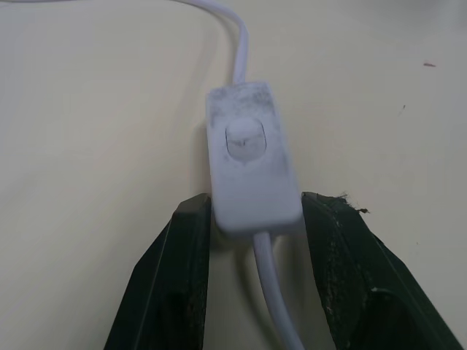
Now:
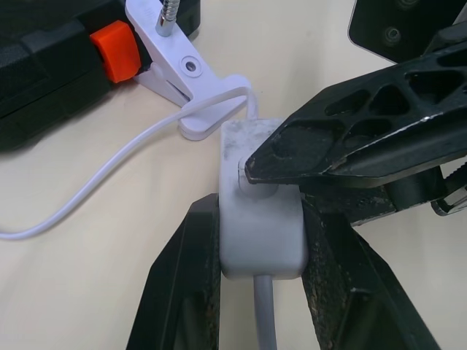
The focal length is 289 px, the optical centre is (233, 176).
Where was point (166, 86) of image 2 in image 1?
out of view
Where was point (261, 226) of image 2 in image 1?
moved
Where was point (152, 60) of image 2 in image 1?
out of view
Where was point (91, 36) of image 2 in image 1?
out of view
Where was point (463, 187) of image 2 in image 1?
out of view
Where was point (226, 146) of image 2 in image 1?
moved
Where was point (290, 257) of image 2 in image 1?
moved
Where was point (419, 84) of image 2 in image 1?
moved
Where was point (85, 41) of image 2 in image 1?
out of view
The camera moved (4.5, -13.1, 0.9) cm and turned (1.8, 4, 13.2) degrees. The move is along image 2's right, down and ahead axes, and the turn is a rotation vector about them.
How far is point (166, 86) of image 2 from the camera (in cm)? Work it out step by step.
Same point in image 1: out of view, so can't triangulate
Depth by eye: about 23.3 cm
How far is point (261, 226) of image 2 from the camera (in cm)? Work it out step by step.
Same point in image 1: it moved, so can't triangulate
Depth by eye: about 7.9 cm
